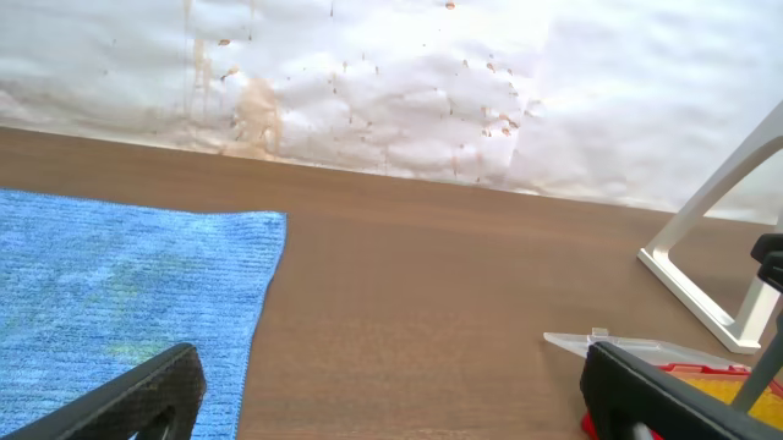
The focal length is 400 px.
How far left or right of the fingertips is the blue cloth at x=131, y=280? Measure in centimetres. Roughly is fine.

23 to the left

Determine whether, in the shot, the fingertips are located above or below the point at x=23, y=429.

above

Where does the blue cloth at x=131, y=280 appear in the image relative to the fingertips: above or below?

above

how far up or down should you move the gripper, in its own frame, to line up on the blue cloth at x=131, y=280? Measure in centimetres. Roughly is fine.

12 down

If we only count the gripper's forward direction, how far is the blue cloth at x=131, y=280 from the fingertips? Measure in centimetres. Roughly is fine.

20

